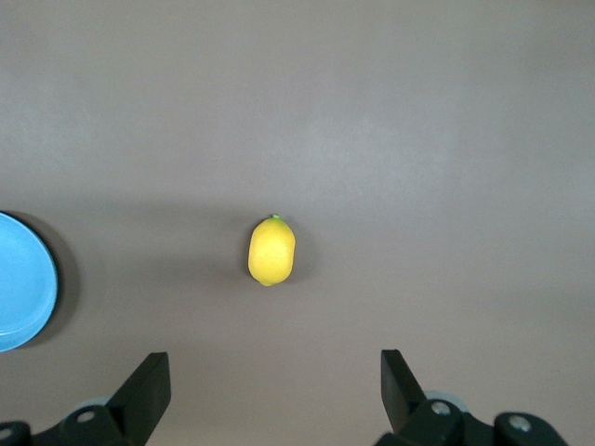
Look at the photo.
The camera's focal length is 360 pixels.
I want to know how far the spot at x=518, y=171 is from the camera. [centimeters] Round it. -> The range from the camera to the spot at x=518, y=171 is 50 centimeters.
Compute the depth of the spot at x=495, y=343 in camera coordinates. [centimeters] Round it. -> The spot at x=495, y=343 is at a depth of 53 centimeters.
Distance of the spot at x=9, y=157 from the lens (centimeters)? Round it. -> The spot at x=9, y=157 is at a depth of 48 centimeters.
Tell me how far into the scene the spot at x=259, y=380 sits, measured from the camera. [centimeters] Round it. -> The spot at x=259, y=380 sits 52 centimeters from the camera.
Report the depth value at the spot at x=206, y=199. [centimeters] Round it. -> The camera sees the spot at x=206, y=199 at a depth of 49 centimeters.
